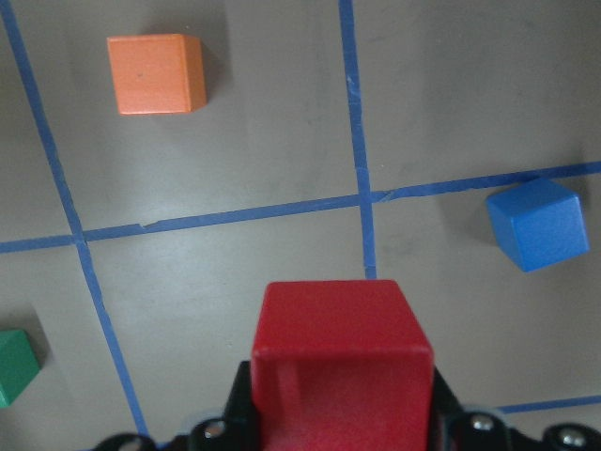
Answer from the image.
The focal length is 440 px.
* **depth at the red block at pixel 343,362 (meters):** 0.120
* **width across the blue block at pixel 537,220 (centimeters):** 6.5
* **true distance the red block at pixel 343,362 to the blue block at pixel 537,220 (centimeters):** 25.2
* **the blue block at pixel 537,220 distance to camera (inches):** 12.3
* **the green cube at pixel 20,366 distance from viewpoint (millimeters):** 391
